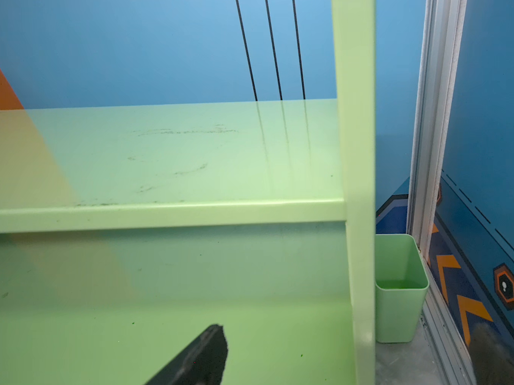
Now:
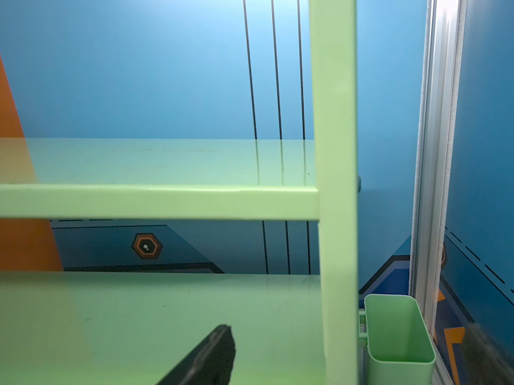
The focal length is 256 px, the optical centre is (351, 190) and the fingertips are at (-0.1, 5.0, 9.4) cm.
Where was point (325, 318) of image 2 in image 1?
[349, 285]
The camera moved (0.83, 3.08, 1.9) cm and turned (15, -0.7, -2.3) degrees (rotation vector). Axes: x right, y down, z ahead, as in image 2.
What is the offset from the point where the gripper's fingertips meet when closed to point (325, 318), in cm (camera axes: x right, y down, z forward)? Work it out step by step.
Same point in image 1: (349, 285)
Lens distortion: small
With the camera's turn undone = (349, 285) rotated by (-15, 0.7, 2.3) degrees = (346, 371)
Disparity in y = 371 - 318 = 53 px
Pixels from centre = 371 - 190 = 181 px
Depth = (focal length × move down - pixels from centre × move ahead) / disparity = (256 × 3.08 - 181 × 1.9) / 53 = (788.48 - 343.9) / 53 = 444.58 / 53 = 8.4 cm
Right of the camera ≈ -0.8 cm
Down from the camera ≈ 3.9 cm
From the fingertips = (right, down, depth) - fingertips = (-0.8, 3.9, 8.4) - (-0.1, 5.0, 9.4) = (-0.7, -1.1, -1.0) cm
Between the fingers? maybe
